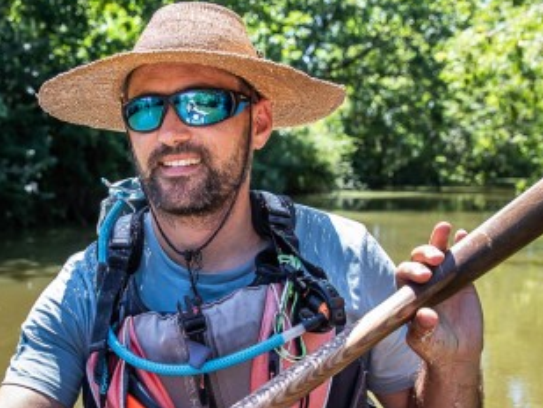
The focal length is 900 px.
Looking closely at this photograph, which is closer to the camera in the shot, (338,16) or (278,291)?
(278,291)

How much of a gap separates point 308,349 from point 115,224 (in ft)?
1.87

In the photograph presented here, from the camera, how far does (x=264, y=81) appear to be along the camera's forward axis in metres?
2.31

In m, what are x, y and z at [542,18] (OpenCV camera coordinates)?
(2.65, -1.84, 9.62)

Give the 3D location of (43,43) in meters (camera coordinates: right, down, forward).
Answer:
(-3.31, -2.34, 12.84)

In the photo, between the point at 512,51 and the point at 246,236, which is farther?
the point at 512,51

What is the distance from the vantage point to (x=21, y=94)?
42.5 feet

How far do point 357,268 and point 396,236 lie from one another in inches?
489

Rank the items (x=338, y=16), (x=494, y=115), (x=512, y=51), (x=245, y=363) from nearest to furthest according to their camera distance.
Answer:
(x=245, y=363)
(x=512, y=51)
(x=494, y=115)
(x=338, y=16)

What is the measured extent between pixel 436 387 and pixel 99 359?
0.73 meters

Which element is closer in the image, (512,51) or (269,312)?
(269,312)

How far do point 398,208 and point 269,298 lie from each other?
66.7 ft

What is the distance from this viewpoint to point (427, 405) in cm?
203

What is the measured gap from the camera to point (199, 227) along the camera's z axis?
2.17 metres

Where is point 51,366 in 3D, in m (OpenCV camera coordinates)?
(-0.51, 0.38, 2.03)

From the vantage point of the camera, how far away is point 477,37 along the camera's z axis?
33.4 feet

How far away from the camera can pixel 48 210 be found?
580 inches

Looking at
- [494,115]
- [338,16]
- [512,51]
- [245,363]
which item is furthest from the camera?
[338,16]

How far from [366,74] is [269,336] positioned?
20.1 meters

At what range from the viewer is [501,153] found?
33233mm

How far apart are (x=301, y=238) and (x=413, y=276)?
458 millimetres

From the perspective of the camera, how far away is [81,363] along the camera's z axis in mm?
2102

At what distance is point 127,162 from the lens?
1579 cm
